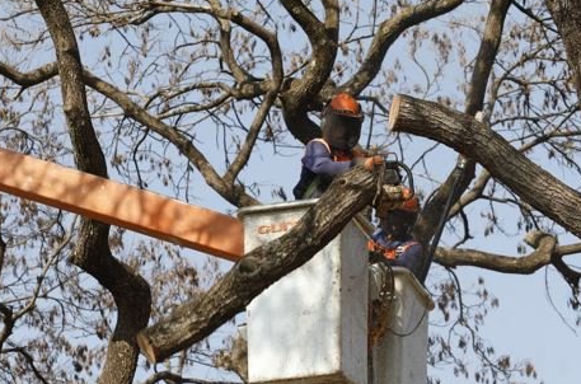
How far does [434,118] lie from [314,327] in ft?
3.72

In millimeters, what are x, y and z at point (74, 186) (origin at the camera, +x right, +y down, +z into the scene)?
(-1066, -28, 17311)

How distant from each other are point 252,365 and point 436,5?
9.35 metres

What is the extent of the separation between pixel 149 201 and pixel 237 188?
18.0ft

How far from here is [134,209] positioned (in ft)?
56.4

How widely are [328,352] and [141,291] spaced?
4616 mm

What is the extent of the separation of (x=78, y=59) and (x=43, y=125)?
27.1 ft

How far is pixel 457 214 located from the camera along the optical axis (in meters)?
24.9

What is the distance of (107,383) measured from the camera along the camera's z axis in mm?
18535

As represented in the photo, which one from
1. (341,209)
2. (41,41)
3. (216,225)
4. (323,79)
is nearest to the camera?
(341,209)

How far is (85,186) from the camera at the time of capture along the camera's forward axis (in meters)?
17.3

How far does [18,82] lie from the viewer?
77.5ft

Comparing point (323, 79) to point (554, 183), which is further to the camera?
point (323, 79)

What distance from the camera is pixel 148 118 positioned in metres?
23.8

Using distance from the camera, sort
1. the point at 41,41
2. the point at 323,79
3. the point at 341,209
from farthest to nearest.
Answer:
the point at 41,41
the point at 323,79
the point at 341,209

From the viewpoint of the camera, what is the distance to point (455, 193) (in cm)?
1962

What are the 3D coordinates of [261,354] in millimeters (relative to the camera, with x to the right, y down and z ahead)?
(-124, 690, 14927)

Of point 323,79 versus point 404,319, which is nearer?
point 404,319

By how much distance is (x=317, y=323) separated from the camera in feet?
48.3

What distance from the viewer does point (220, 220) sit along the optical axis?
16.7 meters

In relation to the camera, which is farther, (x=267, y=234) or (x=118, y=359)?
(x=118, y=359)

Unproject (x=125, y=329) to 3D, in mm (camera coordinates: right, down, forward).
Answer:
(-890, 743, 18896)

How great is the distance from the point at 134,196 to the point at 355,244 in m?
2.29
